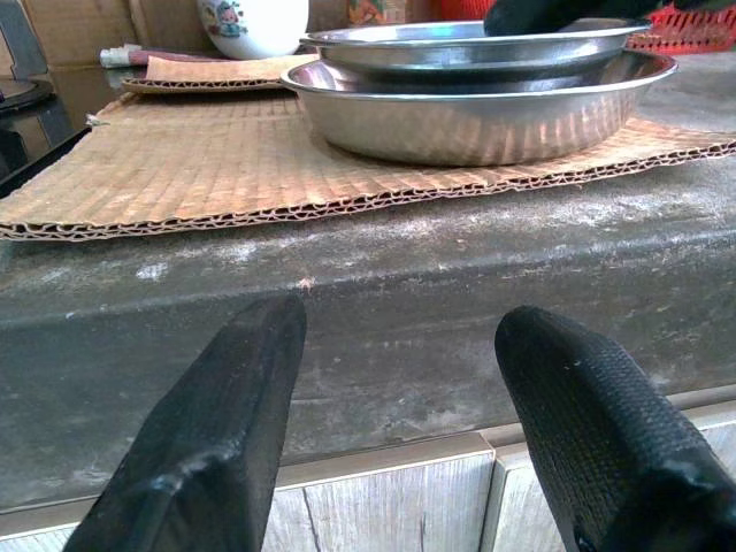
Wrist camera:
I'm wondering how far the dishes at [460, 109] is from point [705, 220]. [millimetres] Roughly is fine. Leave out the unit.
87

